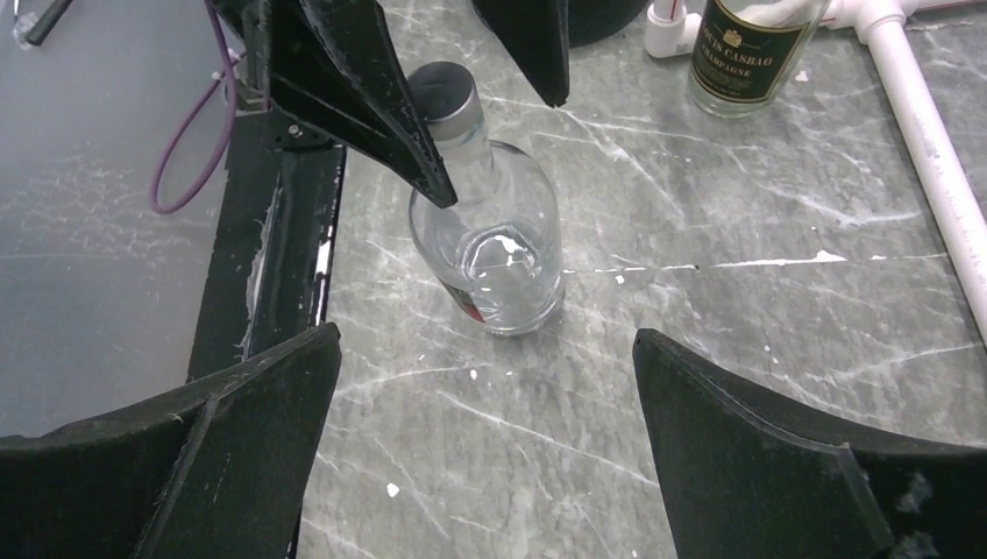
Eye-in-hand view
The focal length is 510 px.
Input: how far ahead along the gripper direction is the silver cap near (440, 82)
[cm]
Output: The silver cap near (440, 82) is 11.5 centimeters ahead.
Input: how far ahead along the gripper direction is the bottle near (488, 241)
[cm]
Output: The bottle near (488, 241) is 11.1 centimeters ahead.
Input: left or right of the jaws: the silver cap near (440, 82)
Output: Hmm, left.
